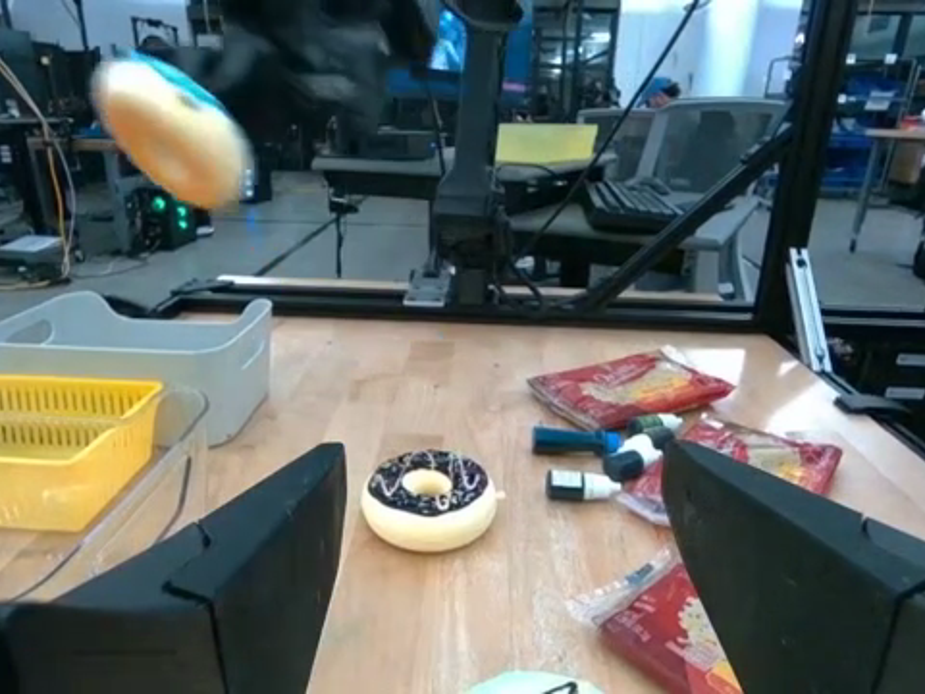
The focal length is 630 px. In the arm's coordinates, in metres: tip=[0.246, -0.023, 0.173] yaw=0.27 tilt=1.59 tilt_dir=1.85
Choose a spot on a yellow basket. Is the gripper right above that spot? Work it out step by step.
Yellow basket: pixel (22, 471)
Where the gripper would land: below the image
Gap right in the image ≈ -0.250 m
Gap up in the image ≈ 0.214 m
Image right, in the arm's axes = (cos(yaw), sin(yaw)) = (cos(0.27), sin(0.27)) = (0.964, 0.267)
Image up, in the arm's axes = (-sin(yaw), cos(yaw)) = (-0.267, 0.964)
Move = gap right × image right + gap up × image up = -0.250 × (0.964, 0.267) + 0.214 × (-0.267, 0.964) = (-0.298, 0.140) m
Goal = tip + move = (0.246, -0.023) + (-0.298, 0.140) = (-0.052, 0.117) m
Length of the move = √((-0.298)² + 0.140²) = 0.329 m
Lined up (within 0.02 m)? 0.329 ≥ 0.02, so no
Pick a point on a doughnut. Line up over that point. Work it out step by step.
Doughnut: pixel (428, 492)
Where the gripper would land: below the image
Gap right in the image ≈ -0.017 m
Gap up in the image ≈ 0.247 m
Image right, in the arm's axes = (cos(yaw), sin(yaw)) = (cos(0.27), sin(0.27)) = (0.964, 0.267)
Image up, in the arm's axes = (-sin(yaw), cos(yaw)) = (-0.267, 0.964)
Move = gap right × image right + gap up × image up = -0.017 × (0.964, 0.267) + 0.247 × (-0.267, 0.964) = (-0.082, 0.234) m
Goal = tip + move = (0.246, -0.023) + (-0.082, 0.234) = (0.164, 0.211) m
Length of the move = √((-0.082)² + 0.234²) = 0.248 m
Lined up to begin with (within 0.02 m)? 0.248 ≥ 0.02, so no
